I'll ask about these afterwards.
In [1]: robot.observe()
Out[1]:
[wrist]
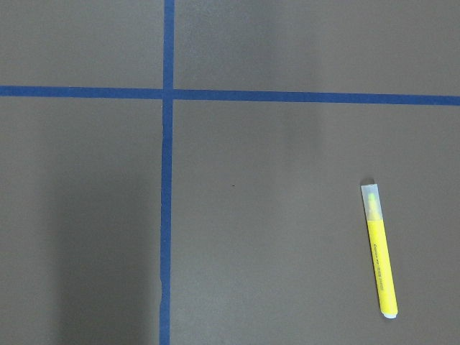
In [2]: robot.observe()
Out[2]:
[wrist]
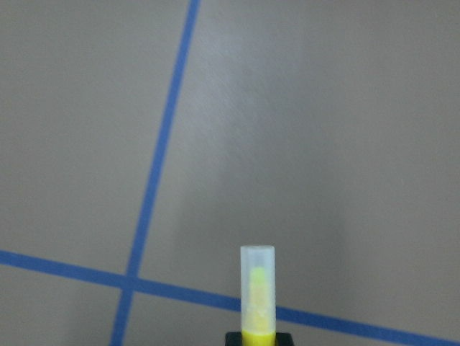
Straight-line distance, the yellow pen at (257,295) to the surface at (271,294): 0.8 cm.
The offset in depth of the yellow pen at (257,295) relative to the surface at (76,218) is -13.4 cm.
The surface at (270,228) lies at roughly 29.3 cm from the camera.
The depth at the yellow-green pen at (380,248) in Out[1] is 33.6 cm.
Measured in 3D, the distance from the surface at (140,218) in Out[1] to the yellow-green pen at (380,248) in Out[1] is 24.3 cm.
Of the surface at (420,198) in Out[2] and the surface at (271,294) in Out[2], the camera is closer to the surface at (271,294) in Out[2].
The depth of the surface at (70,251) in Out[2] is 27.6 cm.
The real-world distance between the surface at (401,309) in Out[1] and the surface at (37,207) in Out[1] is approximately 37.8 cm.
